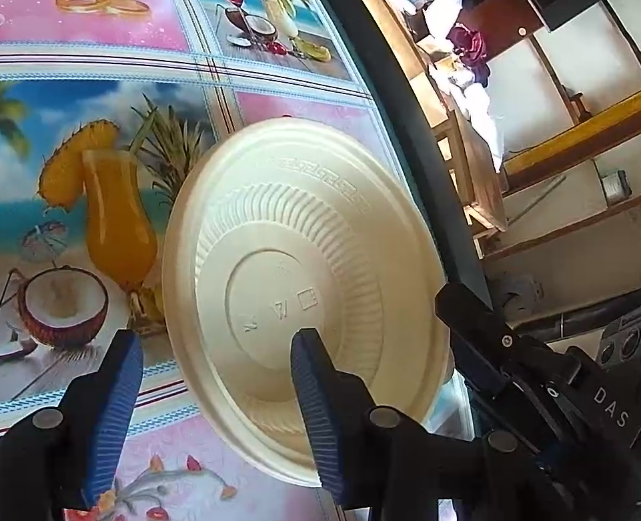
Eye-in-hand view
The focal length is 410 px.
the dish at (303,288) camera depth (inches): 7.9
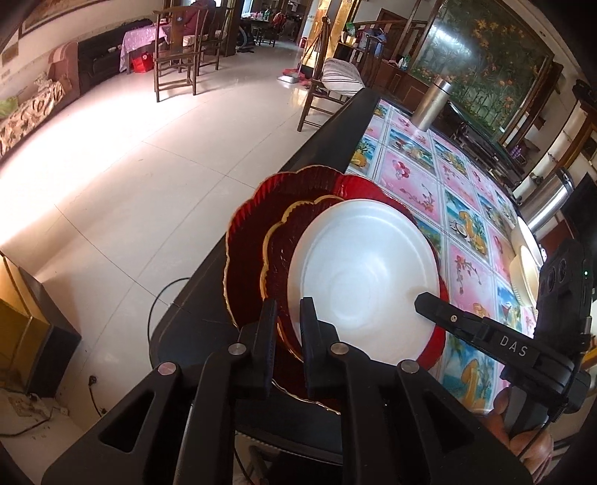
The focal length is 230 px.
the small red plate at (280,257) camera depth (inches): 6.4
